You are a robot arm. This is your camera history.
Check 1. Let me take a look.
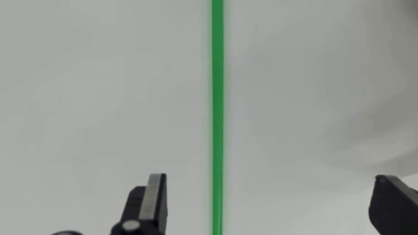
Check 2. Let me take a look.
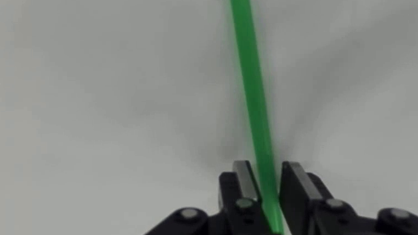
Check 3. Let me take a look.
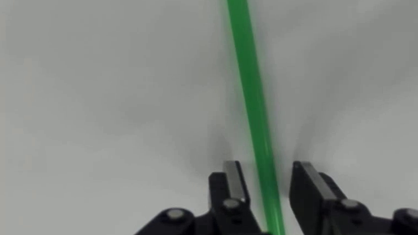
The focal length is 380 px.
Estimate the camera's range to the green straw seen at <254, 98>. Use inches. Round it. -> about 6 in
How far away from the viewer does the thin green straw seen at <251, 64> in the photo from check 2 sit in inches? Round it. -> about 6 in
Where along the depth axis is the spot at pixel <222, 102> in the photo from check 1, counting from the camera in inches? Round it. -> about 11 in
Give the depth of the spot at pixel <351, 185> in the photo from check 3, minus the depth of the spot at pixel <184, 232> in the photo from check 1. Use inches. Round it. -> -5 in
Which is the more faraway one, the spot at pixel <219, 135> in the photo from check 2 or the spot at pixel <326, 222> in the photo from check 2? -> the spot at pixel <219, 135> in the photo from check 2
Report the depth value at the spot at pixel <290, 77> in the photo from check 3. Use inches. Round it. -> about 6 in
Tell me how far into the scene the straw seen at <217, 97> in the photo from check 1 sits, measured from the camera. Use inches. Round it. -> about 11 in
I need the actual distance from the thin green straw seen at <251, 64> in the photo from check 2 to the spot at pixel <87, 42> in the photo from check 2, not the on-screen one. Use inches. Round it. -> about 3 in
